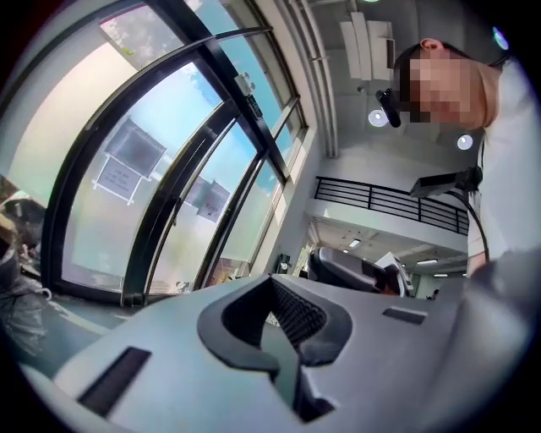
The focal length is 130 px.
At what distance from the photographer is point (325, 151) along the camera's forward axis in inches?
172.97

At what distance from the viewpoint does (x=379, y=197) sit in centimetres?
322.1

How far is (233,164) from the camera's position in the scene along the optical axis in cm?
152.6

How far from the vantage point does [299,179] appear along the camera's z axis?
9.558 ft

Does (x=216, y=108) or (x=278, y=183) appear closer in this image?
(x=216, y=108)

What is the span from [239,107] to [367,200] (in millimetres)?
4008

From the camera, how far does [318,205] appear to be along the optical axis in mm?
3668

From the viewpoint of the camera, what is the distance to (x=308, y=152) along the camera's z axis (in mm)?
3165

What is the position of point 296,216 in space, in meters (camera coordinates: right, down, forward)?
(0.598, 0.089, 3.115)

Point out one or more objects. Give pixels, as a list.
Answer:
- glass wall [127, 168]

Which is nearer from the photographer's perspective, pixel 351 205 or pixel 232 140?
pixel 232 140

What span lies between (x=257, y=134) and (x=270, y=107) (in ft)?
2.900

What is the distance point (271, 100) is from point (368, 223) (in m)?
3.668

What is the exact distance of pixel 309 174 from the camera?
11.567 feet

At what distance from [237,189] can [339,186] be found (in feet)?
11.468

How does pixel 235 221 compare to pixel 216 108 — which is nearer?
pixel 216 108

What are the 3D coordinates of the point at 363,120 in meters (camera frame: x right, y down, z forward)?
(3.261, -3.333, 3.394)

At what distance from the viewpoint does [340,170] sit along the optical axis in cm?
409.6
